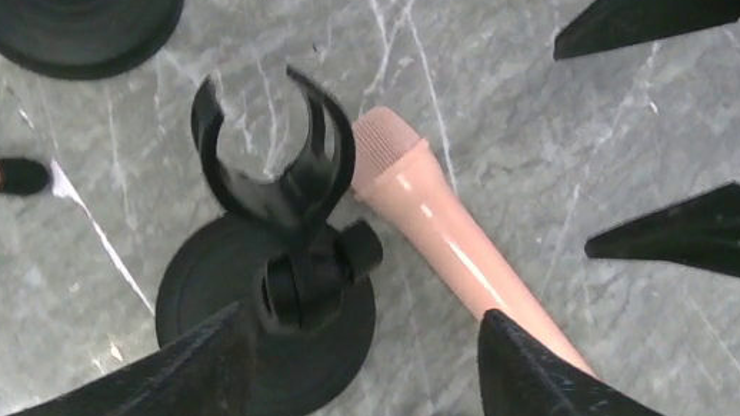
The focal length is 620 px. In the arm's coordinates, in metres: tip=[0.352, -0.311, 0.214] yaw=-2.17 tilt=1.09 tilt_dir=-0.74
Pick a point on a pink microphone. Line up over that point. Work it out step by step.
Pink microphone: pixel (399, 183)
Going straight down, the gripper lands at: (287, 338)
Gap right in the picture ≈ 0.052 m
Gap up in the picture ≈ 0.079 m
Picture right, in the arm's axes = (cos(yaw), sin(yaw)) = (cos(-2.17), sin(-2.17)) = (-0.564, -0.826)
Picture up, in the arm's axes = (-sin(yaw), cos(yaw)) = (0.826, -0.564)
Move = gap right · picture right + gap up · picture up = 0.052 · (-0.564, -0.826) + 0.079 · (0.826, -0.564) = (0.036, -0.088) m
Target = tip + move = (0.352, -0.311) + (0.036, -0.088) = (0.388, -0.399) m
Length of the move = √(0.036² + (-0.088)²) = 0.095 m
Lined up already (within 0.02 m)? 0.095 ≥ 0.02, so no
